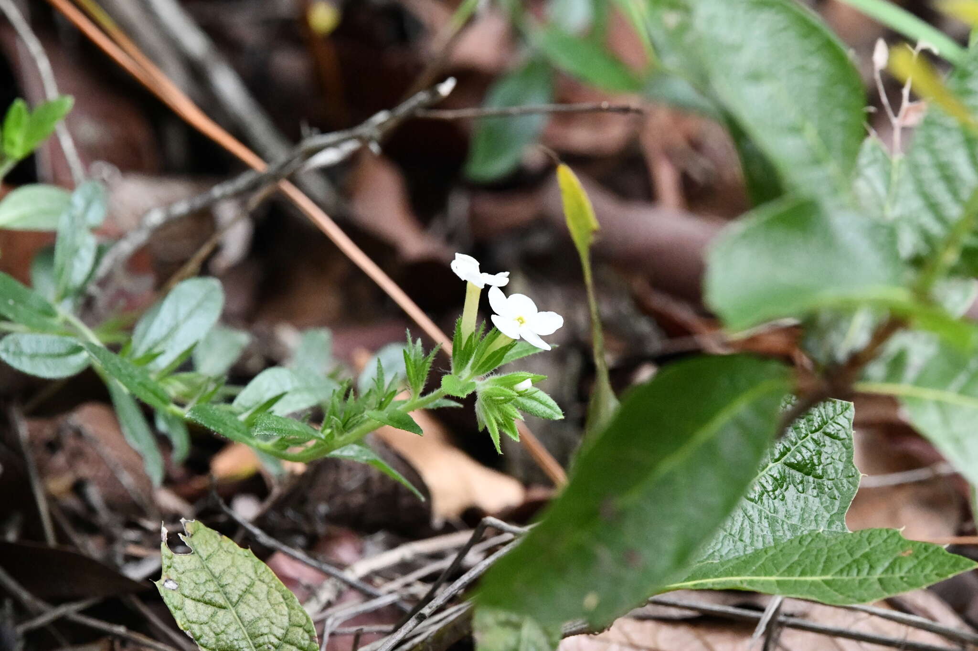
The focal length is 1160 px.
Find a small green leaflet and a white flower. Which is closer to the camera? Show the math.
Small green leaflet: at (643, 493), depth ≈ 17.0 cm
White flower: at (522, 318), depth ≈ 22.7 cm
Comparison: 17.0 < 22.7
Closer: small green leaflet
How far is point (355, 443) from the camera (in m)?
0.249
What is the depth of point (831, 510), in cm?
24.6
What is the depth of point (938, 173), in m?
0.185
